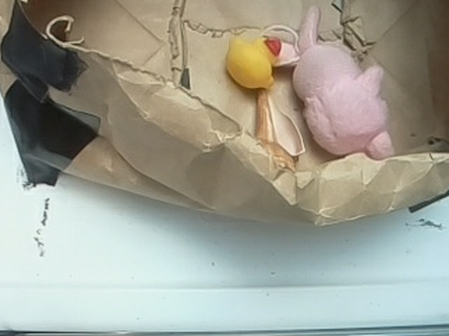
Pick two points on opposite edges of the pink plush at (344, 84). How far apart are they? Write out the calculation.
True span ≈ 4.7 cm
Edge pixels: (295, 91), (382, 79)
Span in pixels = √((382 − 295)² + (91 − 79)²) = 88 px
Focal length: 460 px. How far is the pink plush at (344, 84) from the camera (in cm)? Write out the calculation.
Distance from the camera = focal length × true span / span in pixels = 460 × 4.7 / 88 = 24.6 cm
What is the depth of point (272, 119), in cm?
27.9
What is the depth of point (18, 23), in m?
0.18
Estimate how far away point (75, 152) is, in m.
0.24
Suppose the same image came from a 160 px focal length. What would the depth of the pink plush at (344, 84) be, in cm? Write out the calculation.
Distance from the camera = focal length × true span / span in pixels = 160 × 4.7 / 88 = 8.5 cm
